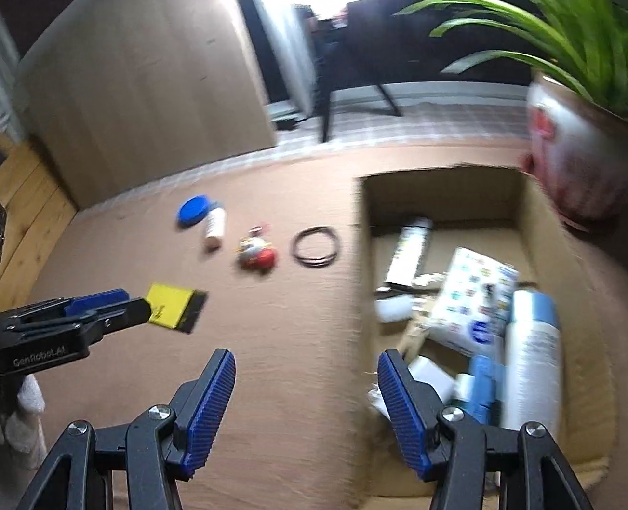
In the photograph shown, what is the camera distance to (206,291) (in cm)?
30.4

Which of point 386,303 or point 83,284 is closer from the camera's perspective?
point 386,303

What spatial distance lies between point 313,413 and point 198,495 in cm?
12.4

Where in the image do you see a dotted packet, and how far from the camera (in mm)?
[468, 300], 193 mm

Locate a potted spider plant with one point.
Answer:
[588,146]

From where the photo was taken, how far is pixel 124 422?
0.224 metres

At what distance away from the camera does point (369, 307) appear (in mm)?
223

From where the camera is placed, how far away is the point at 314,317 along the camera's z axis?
255 millimetres

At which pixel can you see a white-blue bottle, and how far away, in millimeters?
[530, 357], 151 millimeters

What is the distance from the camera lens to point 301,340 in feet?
0.798

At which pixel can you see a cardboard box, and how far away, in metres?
[559, 261], 0.178 metres

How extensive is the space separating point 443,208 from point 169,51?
466mm

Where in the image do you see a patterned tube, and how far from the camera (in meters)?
(409, 252), 0.252 meters

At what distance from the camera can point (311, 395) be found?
212 millimetres

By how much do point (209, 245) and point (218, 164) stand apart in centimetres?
21.6

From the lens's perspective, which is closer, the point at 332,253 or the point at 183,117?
the point at 332,253

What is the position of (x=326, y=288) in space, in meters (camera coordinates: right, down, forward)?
(0.011, 0.030, 0.271)

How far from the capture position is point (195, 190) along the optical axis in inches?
17.45

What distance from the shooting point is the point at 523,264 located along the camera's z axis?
0.737 ft

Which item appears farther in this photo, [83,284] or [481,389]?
[83,284]

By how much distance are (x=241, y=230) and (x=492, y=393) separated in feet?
1.007

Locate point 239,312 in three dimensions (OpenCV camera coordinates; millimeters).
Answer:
(-72, 55, 277)
